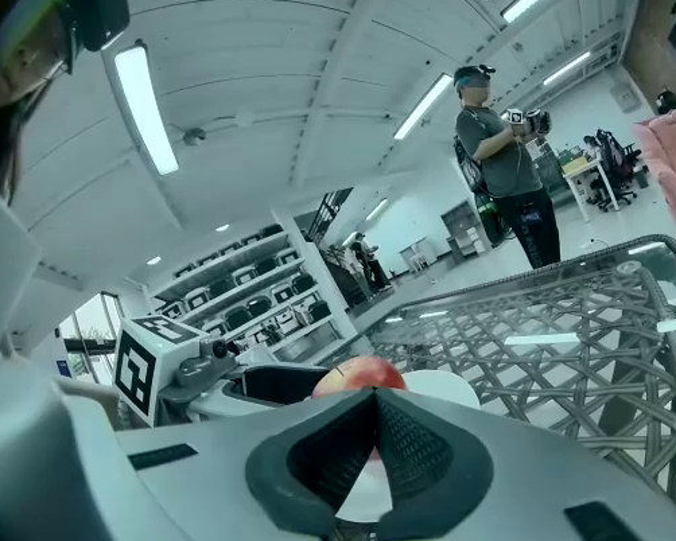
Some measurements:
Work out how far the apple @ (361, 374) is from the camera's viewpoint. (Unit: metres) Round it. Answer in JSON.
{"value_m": 0.14}
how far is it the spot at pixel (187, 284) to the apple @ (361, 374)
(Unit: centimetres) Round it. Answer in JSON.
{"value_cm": 303}
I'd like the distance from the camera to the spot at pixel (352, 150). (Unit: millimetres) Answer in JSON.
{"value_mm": 3411}
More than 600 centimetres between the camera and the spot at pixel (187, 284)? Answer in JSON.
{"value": false}
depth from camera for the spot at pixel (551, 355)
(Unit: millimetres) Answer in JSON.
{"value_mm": 109}
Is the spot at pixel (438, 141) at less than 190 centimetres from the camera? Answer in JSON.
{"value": false}
